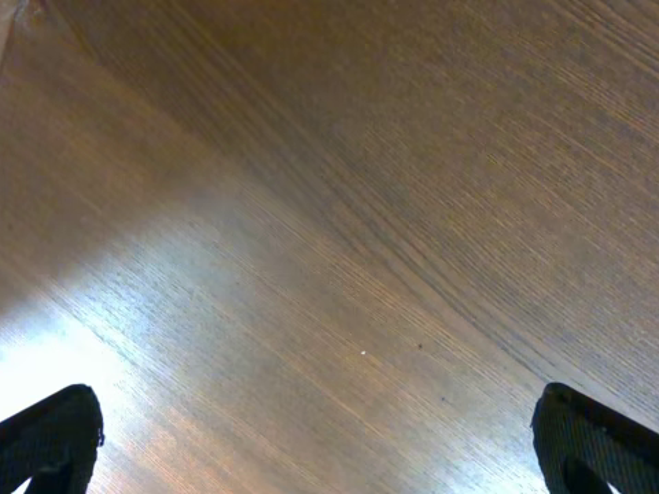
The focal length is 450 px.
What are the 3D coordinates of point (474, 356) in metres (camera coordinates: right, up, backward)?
(0.092, -0.070, -0.285)

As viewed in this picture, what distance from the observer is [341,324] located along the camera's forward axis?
30.6cm

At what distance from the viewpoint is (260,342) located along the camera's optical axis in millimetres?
328

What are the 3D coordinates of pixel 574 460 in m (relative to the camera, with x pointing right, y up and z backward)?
(0.045, -0.039, -0.082)

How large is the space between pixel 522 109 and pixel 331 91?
4.23 inches

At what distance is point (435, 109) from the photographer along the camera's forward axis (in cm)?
25.3

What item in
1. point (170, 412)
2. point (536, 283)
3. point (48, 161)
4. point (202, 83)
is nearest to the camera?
point (536, 283)

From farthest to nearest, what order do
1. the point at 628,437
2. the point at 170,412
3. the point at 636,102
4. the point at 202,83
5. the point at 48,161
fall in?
1. the point at 170,412
2. the point at 48,161
3. the point at 202,83
4. the point at 636,102
5. the point at 628,437

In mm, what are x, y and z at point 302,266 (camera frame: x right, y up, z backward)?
(-18, -13, -302)

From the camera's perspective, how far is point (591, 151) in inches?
9.34

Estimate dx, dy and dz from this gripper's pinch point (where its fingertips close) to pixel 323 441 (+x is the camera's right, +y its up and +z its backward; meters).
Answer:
(-0.003, -0.113, -0.242)

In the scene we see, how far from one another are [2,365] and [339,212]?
38.1cm

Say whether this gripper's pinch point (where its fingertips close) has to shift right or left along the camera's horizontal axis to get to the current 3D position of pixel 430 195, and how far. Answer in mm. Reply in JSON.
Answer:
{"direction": "right", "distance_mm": 62}

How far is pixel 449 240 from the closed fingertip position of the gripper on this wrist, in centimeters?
19.4

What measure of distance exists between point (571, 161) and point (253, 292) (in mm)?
216

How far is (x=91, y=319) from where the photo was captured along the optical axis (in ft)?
1.22

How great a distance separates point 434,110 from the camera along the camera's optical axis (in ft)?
0.83

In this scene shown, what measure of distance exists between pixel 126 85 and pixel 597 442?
0.33 metres

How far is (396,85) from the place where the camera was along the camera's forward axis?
25.5 centimetres

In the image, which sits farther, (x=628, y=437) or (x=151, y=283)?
(x=151, y=283)

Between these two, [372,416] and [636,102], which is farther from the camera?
[372,416]

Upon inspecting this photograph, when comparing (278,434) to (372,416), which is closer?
(372,416)

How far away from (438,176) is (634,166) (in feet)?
0.33

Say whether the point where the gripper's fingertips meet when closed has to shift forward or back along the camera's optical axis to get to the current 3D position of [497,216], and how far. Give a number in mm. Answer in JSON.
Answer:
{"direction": "forward", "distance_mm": 164}

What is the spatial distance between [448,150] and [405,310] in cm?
10.4

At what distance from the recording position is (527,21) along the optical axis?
0.23 metres

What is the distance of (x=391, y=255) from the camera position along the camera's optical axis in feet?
0.93
